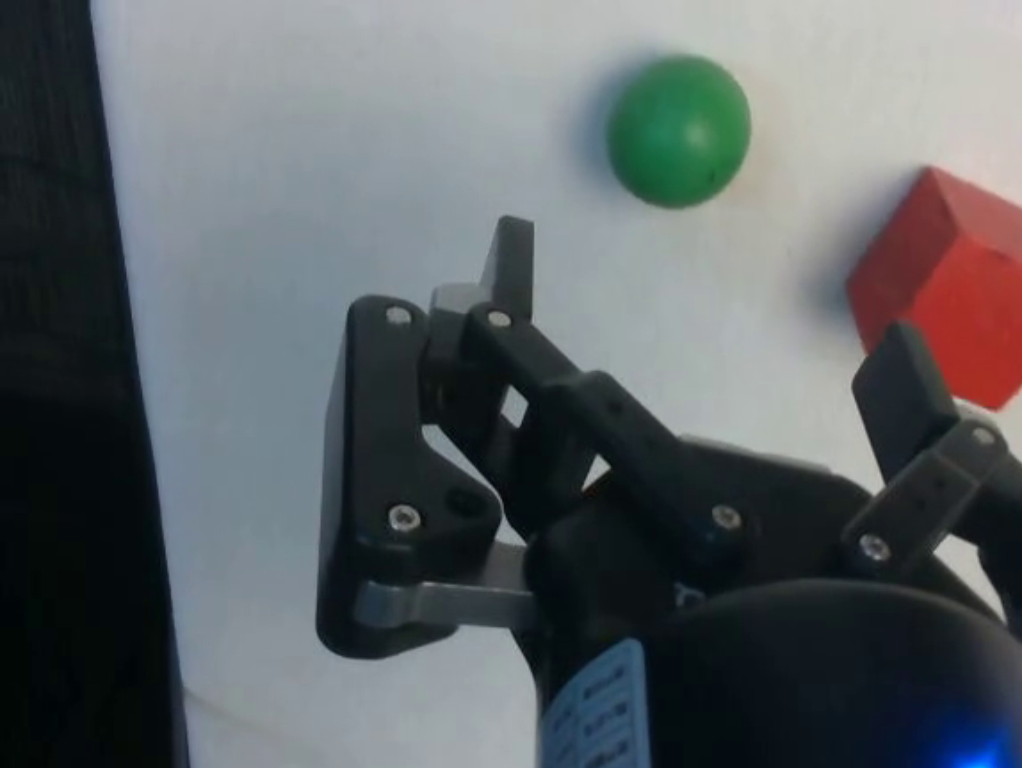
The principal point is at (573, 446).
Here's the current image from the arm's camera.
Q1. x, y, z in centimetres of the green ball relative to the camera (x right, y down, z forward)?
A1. (3.1, -9.3, 30.9)

